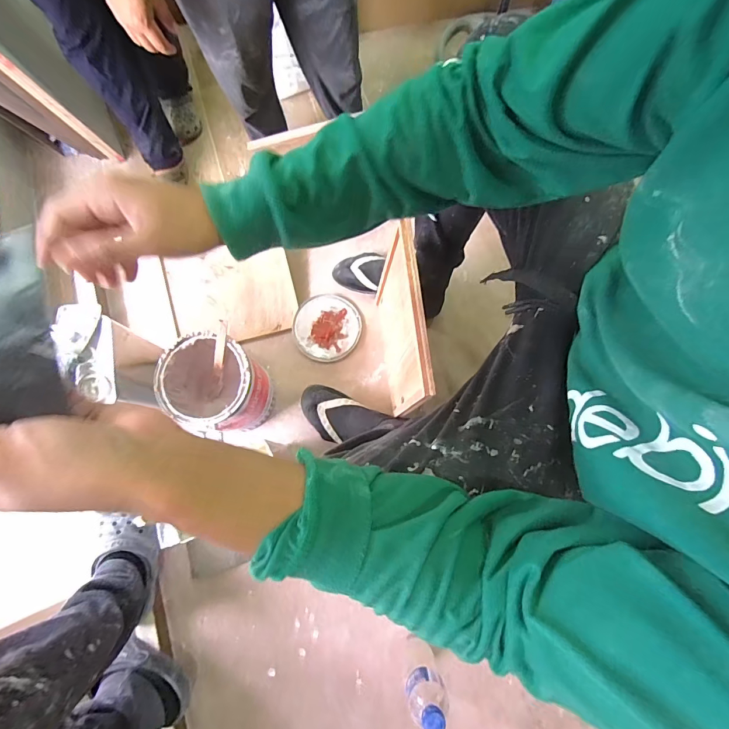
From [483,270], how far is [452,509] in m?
0.757

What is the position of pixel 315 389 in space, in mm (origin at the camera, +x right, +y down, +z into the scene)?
(-103, 53, 801)

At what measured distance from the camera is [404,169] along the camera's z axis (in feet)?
1.125

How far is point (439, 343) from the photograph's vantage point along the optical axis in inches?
34.15

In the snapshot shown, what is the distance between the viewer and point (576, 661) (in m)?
0.213

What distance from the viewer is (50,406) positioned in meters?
0.214

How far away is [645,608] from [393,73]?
1.759 meters

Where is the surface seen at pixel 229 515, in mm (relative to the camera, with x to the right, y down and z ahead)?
(-79, 88, 224)

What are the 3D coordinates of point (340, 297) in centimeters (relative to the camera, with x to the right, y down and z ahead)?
(-5.6, -15.4, 88.6)

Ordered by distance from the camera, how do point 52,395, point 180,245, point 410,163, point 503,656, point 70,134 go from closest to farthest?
point 52,395
point 503,656
point 180,245
point 410,163
point 70,134

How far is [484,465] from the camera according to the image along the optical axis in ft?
1.204

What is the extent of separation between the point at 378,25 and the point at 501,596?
84.83 inches

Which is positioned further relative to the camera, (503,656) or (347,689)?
(347,689)

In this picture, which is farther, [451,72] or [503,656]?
[451,72]

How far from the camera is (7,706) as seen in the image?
1.213ft

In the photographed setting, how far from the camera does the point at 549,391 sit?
406mm

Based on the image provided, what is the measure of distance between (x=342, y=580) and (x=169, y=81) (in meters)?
1.541

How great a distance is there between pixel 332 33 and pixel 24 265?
0.965 m

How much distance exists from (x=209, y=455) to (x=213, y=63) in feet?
2.998

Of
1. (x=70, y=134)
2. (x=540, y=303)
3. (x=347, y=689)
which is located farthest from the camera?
(x=70, y=134)

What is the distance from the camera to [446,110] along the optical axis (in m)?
0.313

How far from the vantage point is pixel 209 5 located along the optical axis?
671 mm
